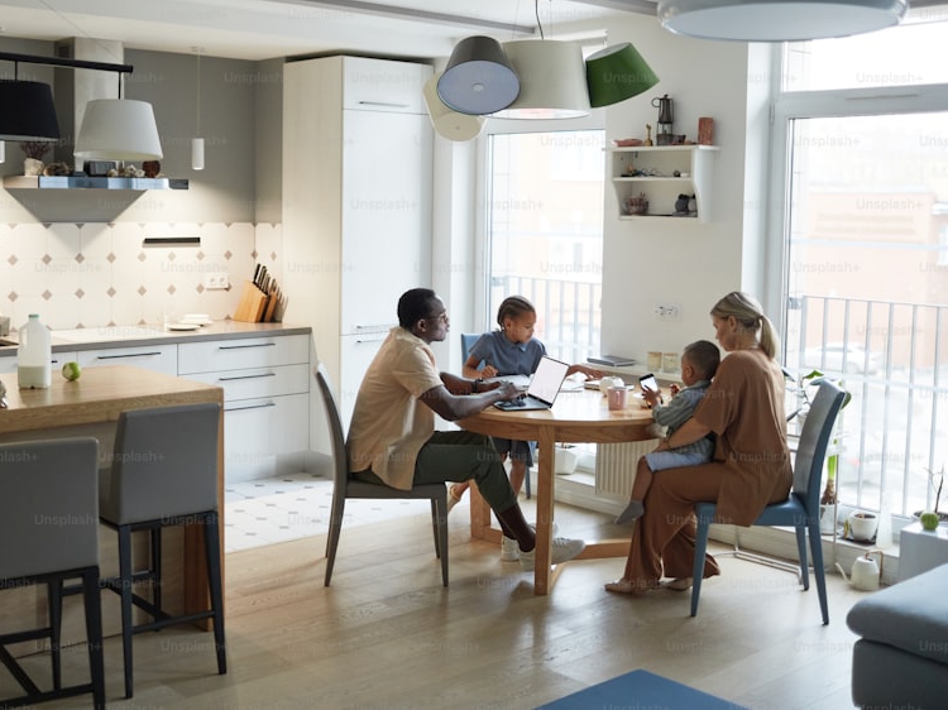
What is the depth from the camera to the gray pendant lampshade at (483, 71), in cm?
389.6
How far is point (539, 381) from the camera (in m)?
4.926
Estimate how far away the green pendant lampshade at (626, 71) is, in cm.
412.1
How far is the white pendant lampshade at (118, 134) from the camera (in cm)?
411.3
